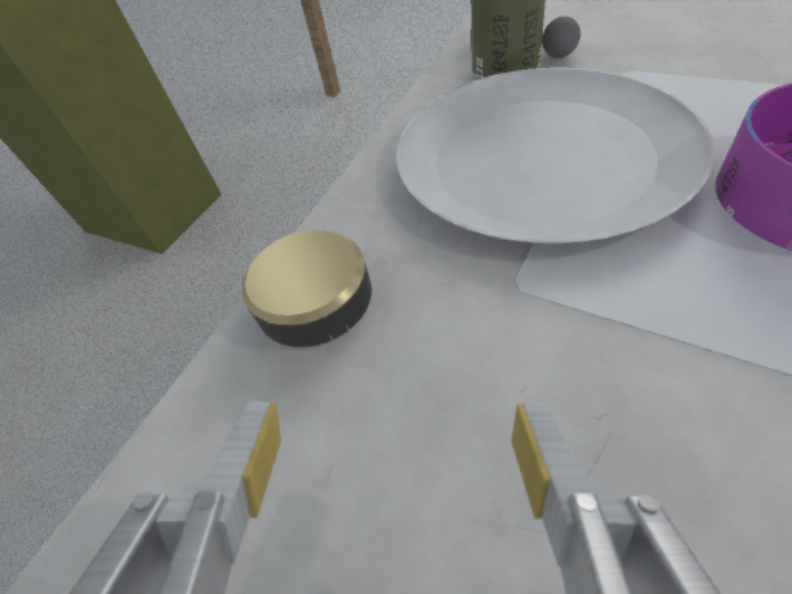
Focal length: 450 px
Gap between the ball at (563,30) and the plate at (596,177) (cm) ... 5.3
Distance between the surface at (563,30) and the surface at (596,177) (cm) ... 21.6
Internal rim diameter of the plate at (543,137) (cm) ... 24.4
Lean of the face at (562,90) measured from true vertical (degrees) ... 68
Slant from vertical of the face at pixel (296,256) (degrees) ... 90
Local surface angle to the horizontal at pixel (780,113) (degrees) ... 90
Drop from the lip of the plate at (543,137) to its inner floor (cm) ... 1.6
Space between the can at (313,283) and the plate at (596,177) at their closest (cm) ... 6.5
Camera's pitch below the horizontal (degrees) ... 50
